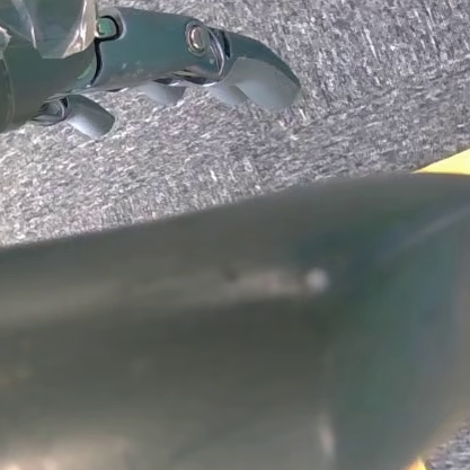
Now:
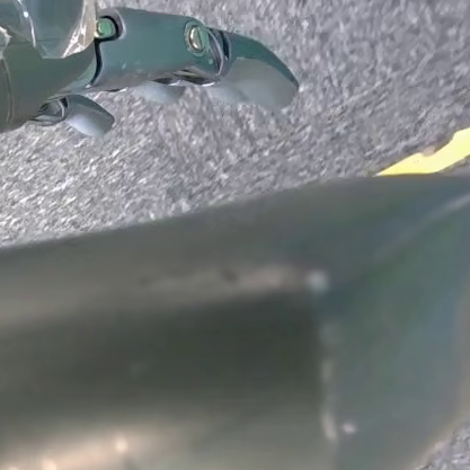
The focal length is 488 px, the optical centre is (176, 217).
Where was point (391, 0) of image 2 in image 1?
out of view
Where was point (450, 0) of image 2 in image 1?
out of view
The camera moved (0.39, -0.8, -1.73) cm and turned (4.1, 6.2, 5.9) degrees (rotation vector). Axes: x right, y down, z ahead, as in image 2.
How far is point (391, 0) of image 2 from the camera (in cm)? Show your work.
In image 1: out of view, so can't triangulate
Depth by eye ≈ 18.6 cm
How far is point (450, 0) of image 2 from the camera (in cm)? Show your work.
In image 1: out of view, so can't triangulate
Depth by eye ≈ 18.0 cm
